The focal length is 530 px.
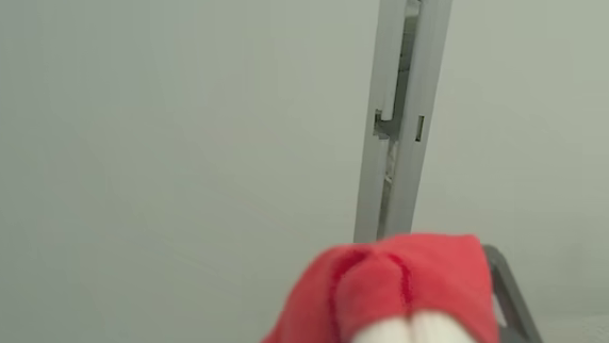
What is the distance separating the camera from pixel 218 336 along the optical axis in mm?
758

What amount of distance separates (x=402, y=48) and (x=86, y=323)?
1.744 ft

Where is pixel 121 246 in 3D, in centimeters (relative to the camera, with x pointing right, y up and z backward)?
(-21.5, -9.3, -70.4)

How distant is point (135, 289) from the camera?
28.50 inches

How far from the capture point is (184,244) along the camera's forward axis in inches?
27.89

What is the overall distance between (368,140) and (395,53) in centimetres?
11.2

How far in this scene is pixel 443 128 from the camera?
0.676 meters

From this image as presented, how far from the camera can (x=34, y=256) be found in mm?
699

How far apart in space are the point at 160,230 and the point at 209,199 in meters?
0.070

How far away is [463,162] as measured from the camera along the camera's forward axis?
0.693 metres

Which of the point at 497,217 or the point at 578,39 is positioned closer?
the point at 578,39

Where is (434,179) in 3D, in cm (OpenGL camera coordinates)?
(17.6, -1.0, -70.0)

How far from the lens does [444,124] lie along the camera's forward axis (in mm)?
673

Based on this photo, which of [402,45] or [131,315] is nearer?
[402,45]

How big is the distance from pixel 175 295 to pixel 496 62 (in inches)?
20.27

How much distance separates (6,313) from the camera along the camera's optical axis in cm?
72.3

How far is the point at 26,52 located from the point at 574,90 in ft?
2.095

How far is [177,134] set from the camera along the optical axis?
660 mm

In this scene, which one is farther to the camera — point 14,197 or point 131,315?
point 131,315

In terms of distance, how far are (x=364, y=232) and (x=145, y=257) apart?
27.4cm

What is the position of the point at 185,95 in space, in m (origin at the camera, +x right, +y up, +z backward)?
(-0.127, 0.084, -0.646)

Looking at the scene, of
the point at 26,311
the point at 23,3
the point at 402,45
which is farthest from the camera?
the point at 26,311

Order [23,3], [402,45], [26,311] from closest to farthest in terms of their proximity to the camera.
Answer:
[23,3]
[402,45]
[26,311]
